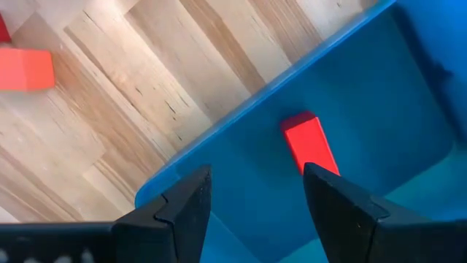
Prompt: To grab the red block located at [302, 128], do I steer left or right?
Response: right

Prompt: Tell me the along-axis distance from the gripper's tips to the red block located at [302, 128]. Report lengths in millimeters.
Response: around 83 mm

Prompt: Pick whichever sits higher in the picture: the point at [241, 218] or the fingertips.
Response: the fingertips

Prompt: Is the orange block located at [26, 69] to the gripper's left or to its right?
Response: left

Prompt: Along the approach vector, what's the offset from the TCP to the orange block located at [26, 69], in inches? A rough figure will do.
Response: around 3 in

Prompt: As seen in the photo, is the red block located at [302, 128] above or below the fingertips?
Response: above

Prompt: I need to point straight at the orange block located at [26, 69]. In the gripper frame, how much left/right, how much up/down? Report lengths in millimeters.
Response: left: 169 mm / up: 39 mm

